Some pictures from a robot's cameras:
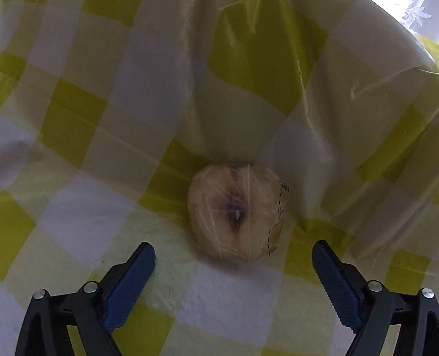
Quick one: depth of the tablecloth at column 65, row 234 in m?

About 0.108 m.

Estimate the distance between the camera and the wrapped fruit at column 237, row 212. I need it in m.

0.124 m.

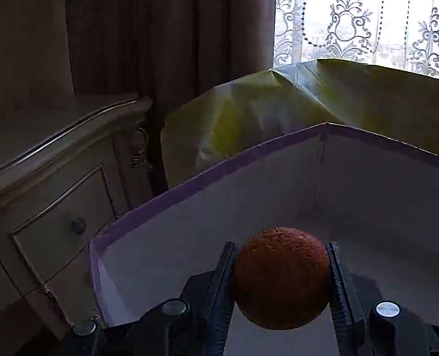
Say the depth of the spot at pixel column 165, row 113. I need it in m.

I'd estimate 0.550 m.

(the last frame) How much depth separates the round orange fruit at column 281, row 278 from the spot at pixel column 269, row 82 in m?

Around 0.265 m, I think.

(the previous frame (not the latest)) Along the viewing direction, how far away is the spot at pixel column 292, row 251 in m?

Depth: 0.145 m.

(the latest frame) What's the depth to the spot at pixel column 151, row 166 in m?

Close to 0.608 m.

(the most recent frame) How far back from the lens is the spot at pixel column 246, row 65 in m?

I'd say 0.482 m.

